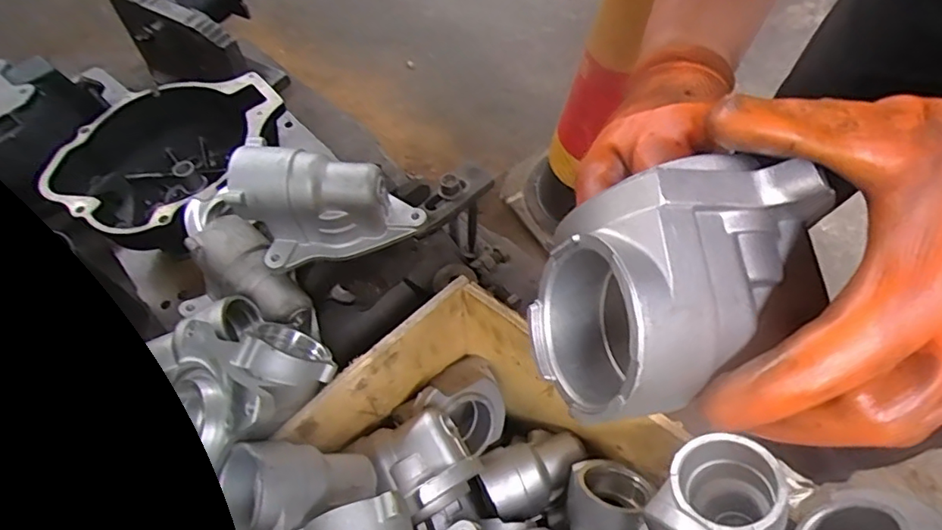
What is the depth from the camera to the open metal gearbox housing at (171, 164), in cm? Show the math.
Edges: (250, 72), (105, 236)
Physical span across the view ≈ 36.6 cm
Apparent span = sqrt((250 - 105)^2 + (236 - 72)^2) = 219 px
Focal length ≈ 550 px
Depth = focal length * physical span / apparent span = 550 * 36.6 / 219 = 91.9 cm
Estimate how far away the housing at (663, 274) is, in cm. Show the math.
Edges: (540, 372), (825, 174)
Physical span across the view ≈ 14.8 cm
Apparent span = sqrt((825 - 540)^2 + (372 - 174)^2) = 347 px
Depth = focal length * physical span / apparent span = 550 * 14.8 / 347 = 23.5 cm
